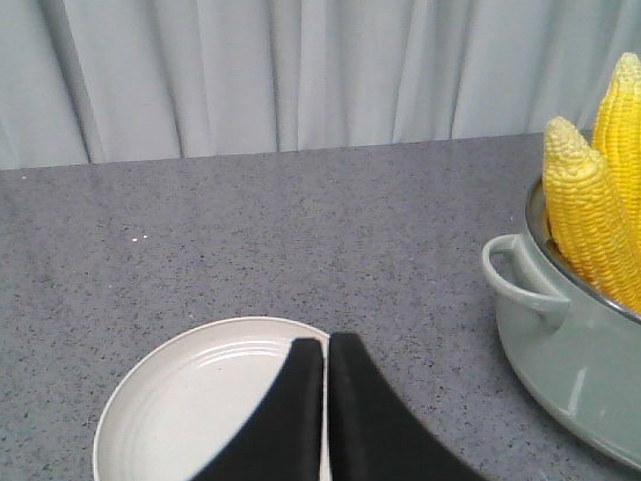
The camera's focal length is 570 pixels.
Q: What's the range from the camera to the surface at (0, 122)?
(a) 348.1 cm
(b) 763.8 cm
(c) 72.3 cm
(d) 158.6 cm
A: c
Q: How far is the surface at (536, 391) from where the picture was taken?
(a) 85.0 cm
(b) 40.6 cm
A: b
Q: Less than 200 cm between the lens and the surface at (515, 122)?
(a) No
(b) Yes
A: b
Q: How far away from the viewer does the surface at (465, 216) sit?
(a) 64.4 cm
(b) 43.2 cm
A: a
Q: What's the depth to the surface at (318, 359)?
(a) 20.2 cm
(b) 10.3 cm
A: b
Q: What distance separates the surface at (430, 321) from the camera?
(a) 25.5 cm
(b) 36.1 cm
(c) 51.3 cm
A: c
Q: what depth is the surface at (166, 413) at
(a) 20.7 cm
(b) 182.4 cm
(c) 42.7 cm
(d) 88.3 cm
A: c
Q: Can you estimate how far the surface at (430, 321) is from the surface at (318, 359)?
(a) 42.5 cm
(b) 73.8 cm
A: a
